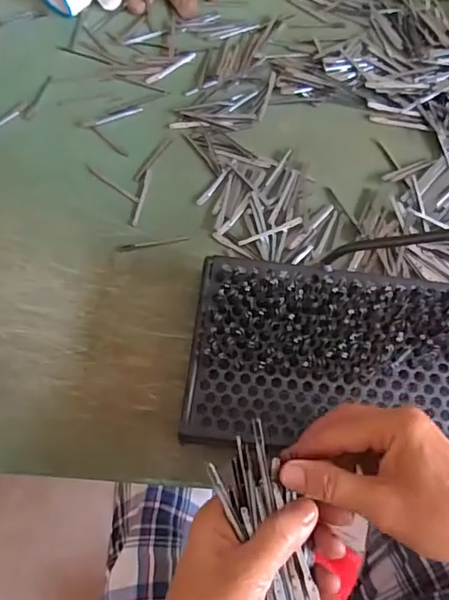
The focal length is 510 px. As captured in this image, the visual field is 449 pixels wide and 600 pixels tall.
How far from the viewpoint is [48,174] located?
20.46 inches

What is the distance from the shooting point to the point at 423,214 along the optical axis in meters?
0.509

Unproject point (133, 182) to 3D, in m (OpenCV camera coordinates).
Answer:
(-0.093, -0.121, 0.523)

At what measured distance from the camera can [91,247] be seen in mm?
494

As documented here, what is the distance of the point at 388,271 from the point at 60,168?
345mm

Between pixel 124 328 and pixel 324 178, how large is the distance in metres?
0.256

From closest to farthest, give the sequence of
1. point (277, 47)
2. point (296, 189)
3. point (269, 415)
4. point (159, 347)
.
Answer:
point (269, 415), point (159, 347), point (296, 189), point (277, 47)

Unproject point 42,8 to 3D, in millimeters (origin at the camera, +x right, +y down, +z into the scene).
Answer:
(-223, -356, 613)

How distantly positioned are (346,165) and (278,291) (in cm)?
21.1

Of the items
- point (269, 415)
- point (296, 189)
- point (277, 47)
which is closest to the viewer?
point (269, 415)

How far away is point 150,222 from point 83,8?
12.11 inches

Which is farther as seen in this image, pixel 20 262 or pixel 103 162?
pixel 103 162

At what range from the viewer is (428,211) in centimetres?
51.9

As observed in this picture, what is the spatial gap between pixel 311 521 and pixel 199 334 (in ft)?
0.517

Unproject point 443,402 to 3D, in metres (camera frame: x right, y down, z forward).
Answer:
(0.162, 0.075, 0.382)

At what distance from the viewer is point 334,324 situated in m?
0.399

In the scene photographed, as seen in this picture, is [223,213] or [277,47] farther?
[277,47]

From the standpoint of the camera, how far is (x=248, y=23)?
0.607 m

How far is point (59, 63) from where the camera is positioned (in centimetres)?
57.9

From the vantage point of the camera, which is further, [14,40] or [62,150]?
[14,40]

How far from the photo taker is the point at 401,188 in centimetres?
52.9

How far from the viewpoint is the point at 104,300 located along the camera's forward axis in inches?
18.78

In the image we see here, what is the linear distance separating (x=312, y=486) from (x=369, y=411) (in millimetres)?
58
